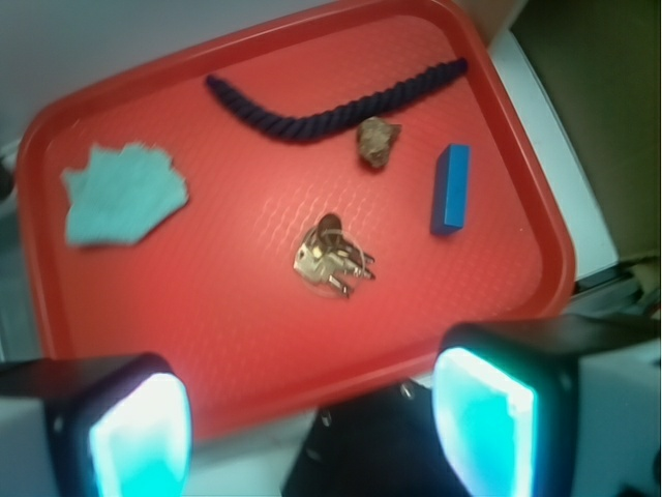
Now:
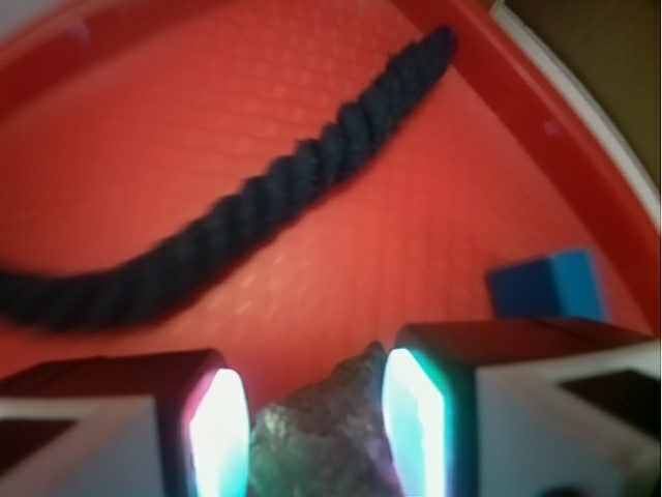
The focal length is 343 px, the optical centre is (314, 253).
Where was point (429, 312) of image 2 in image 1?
[408, 172]
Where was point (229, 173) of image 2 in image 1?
[345, 97]
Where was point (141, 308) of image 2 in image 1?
[303, 133]
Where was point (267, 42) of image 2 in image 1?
[377, 44]
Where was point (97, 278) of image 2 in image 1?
[292, 119]
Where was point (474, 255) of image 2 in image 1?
[438, 156]
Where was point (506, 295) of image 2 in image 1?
[441, 171]
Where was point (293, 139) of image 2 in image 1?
[375, 89]
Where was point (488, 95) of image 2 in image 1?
[476, 88]
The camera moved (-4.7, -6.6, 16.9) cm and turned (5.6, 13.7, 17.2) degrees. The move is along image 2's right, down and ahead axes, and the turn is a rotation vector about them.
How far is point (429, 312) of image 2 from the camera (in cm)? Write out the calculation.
Match in image 1: (408, 172)
Lens distortion: small
With the camera's turn undone = (408, 172) rotated by (-5.6, -13.7, -17.2) degrees = (302, 197)
Parallax in x = 302 - 429 = -127 px
Pixels from centre = 302 - 314 = -12 px
Depth = (focal length * move right - pixels from centre * move ahead) / parallax = (343 * (-4.7) - (-12) * 16.9) / (-127) = (-1612.1 - (-202.8)) / (-127) = -1409.3 / (-127) = 11.1 cm
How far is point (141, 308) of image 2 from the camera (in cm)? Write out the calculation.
Match in image 1: (303, 133)
Lens distortion: small
With the camera's turn undone = (303, 133) rotated by (-5.6, -13.7, -17.2) degrees = (190, 185)
Parallax in y = 185 - 308 = -123 px
Pixels from centre = 185 - 253 = -68 px
Depth = (focal length * move down - pixels from centre * move ahead) / parallax = (343 * (-6.6) - (-68) * 16.9) / (-123) = (-2263.8 - (-1149.2)) / (-123) = -1114.6 / (-123) = 9.1 cm
